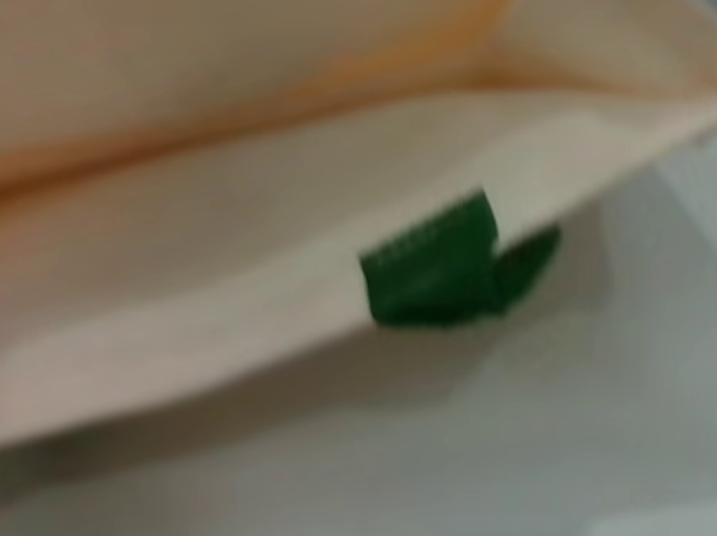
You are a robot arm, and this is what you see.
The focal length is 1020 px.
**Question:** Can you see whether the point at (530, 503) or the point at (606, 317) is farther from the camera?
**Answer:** the point at (606, 317)

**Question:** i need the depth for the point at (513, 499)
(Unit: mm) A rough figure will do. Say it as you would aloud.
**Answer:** two hundred fifty millimetres

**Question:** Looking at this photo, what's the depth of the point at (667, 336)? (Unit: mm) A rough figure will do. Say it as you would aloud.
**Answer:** two hundred eighty-four millimetres

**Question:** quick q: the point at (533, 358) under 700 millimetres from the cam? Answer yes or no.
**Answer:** yes

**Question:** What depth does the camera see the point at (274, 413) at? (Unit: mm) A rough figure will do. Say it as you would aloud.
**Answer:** two hundred eighty-four millimetres

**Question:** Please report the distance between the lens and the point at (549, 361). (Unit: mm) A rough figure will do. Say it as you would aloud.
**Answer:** two hundred eighty-three millimetres

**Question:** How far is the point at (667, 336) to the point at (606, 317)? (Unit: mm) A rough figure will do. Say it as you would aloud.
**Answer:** eighteen millimetres

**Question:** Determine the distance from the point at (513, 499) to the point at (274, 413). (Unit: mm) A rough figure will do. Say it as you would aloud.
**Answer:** seventy-two millimetres

